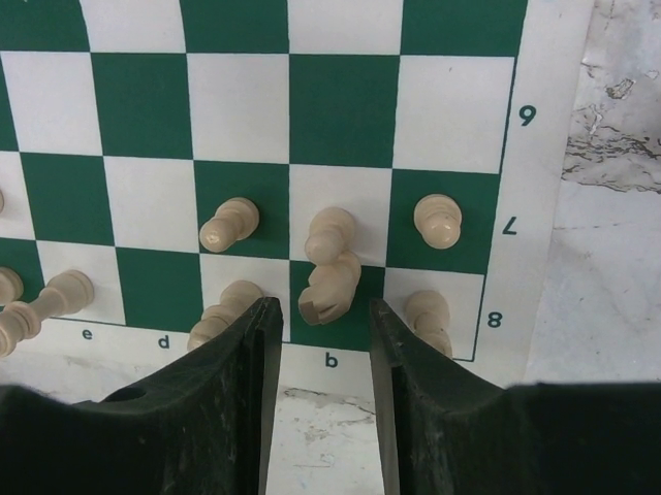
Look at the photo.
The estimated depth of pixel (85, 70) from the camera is 6.5 inches.
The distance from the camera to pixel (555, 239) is 6.2 inches.
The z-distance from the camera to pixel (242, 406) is 3.5 inches.
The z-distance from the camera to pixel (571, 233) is 6.1 inches.
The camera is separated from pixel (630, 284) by 6.2 inches.
